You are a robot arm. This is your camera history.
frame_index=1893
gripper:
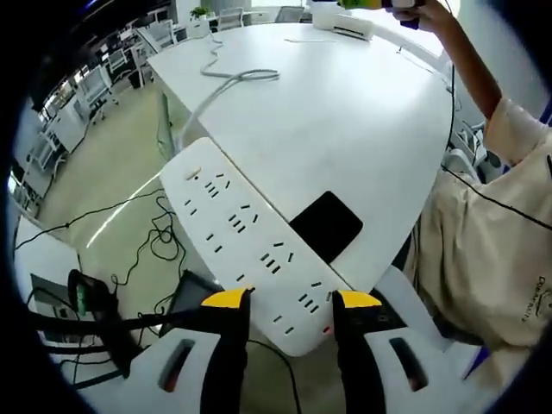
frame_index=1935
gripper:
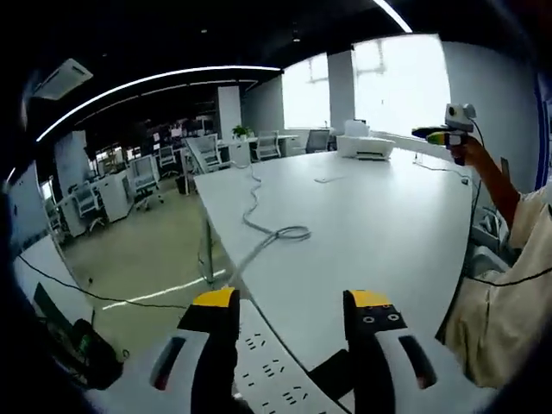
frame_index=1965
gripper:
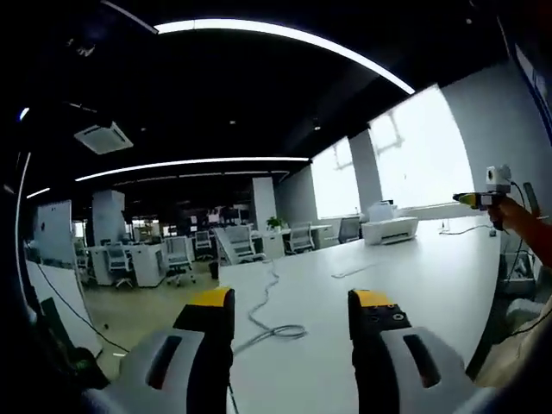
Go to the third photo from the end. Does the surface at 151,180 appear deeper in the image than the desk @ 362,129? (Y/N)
Y
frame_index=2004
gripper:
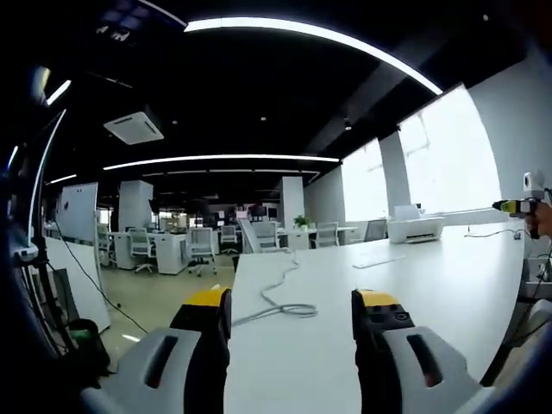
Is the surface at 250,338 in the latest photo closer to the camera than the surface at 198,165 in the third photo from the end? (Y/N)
Y
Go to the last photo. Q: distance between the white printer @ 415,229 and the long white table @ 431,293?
36.3 in
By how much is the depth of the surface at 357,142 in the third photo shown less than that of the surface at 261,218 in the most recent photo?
89.5 in
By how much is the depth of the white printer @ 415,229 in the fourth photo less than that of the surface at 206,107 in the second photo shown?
147.6 in
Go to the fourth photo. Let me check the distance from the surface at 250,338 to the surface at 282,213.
225.0 in
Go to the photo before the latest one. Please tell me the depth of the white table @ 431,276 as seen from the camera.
17.0 in
